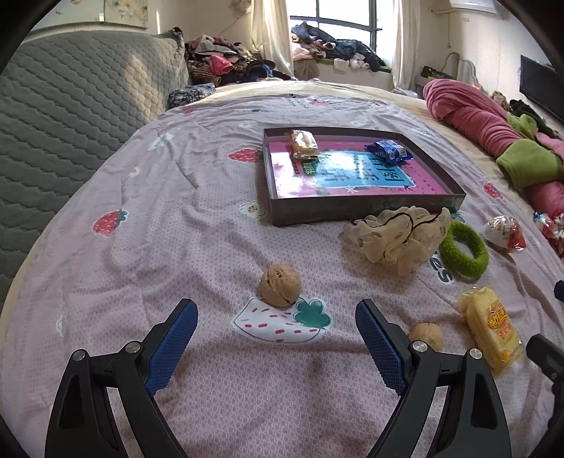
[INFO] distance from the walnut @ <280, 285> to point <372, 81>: 315.6 centimetres
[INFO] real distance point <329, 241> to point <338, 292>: 6.3 centimetres
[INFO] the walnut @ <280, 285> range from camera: 16.5 centimetres
